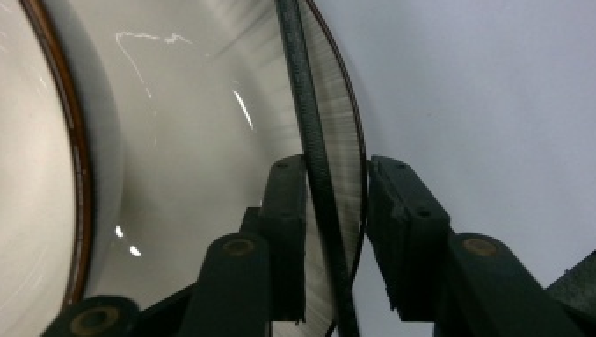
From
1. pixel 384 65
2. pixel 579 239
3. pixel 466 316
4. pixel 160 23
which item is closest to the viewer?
pixel 466 316

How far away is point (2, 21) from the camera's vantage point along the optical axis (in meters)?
0.09

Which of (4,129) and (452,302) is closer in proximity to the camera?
(452,302)

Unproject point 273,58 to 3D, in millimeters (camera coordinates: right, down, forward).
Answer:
(-7, -32, 111)

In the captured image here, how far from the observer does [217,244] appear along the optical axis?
70 millimetres

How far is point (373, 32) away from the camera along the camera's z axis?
0.13 metres

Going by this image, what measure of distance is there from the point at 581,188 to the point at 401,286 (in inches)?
5.23

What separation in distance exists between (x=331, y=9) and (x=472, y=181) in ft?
0.28

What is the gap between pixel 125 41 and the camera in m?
0.11

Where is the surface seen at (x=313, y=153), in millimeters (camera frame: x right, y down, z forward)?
(4, -4, 89)

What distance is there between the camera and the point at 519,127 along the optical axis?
0.493ft

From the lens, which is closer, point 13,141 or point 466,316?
point 466,316

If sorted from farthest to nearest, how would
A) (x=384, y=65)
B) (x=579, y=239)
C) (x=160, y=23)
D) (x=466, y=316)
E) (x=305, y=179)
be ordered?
1. (x=579, y=239)
2. (x=384, y=65)
3. (x=160, y=23)
4. (x=305, y=179)
5. (x=466, y=316)

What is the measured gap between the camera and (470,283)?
0.06m

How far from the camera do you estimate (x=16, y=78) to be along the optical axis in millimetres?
95

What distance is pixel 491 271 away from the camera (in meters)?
0.06

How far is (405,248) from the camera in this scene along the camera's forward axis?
75 mm

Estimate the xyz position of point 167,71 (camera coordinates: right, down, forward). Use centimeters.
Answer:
(-3.8, -2.9, 11.4)

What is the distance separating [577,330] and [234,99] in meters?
0.10

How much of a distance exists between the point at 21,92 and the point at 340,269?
0.09 m

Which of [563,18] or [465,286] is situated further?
[563,18]

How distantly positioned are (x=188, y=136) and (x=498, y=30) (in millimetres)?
120

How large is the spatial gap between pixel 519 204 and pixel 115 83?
157mm
